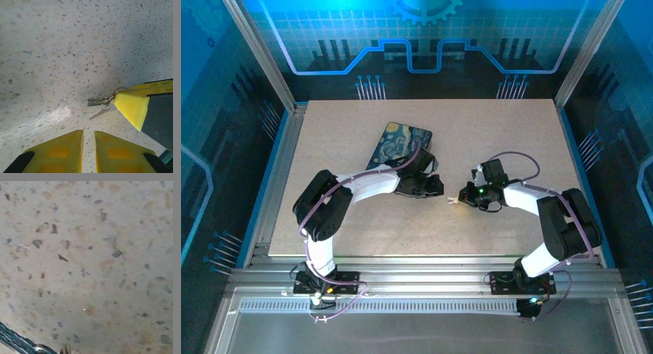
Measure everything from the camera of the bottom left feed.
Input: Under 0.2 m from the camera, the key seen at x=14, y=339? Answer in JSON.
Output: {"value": true}
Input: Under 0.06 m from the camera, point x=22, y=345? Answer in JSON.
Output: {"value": false}
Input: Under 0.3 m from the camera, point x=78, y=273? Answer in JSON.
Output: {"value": true}
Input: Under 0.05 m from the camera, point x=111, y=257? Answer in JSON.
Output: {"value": false}
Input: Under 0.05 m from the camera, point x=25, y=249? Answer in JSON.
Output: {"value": false}
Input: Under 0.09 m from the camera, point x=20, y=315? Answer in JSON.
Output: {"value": false}
